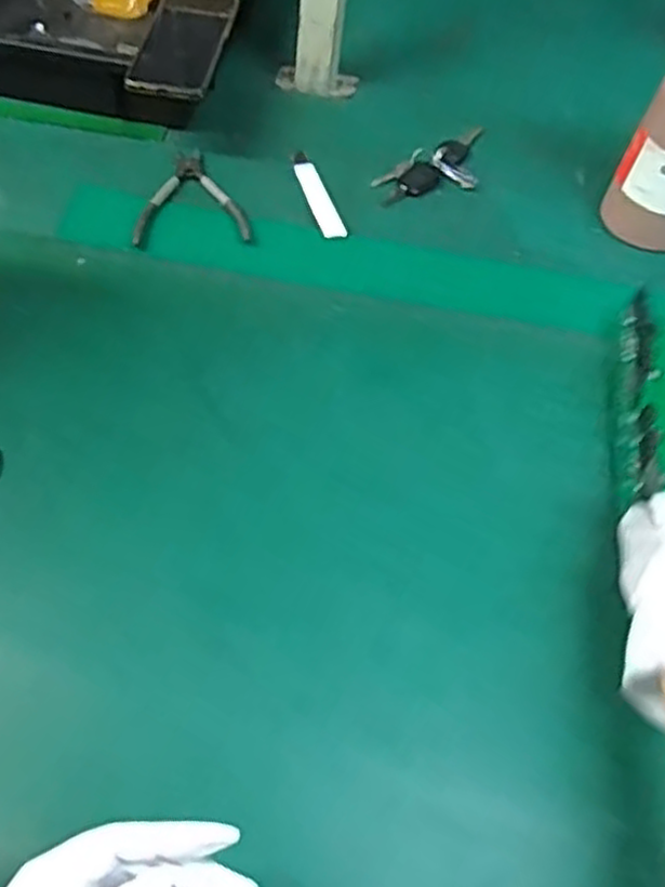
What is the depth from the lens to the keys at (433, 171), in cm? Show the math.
Edge pixels: (370, 186), (472, 149)
Actual size parallel to the image plane ≈ 10.7 cm
Size in pixels = √((472 − 370)² + (186 − 149)²) = 109 px
Focal length ≈ 740 px
Distance from the camera = focal length × actual size / size in pixels = 740 × 10.7 / 109 = 72.6 cm
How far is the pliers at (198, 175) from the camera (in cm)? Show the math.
Edge pixels: (132, 234), (253, 234)
Actual size parallel to the image plane ≈ 11.7 cm
Size in pixels = 253 − 132 = 121 px
Distance from the camera = focal length × actual size / size in pixels = 740 × 11.7 / 121 = 71.6 cm
